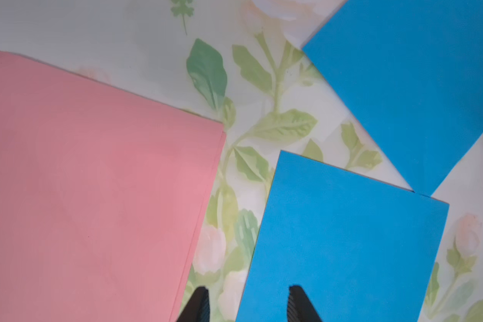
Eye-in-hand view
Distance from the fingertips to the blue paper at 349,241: 6.7 inches.
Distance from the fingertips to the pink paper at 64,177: 6.8 inches.
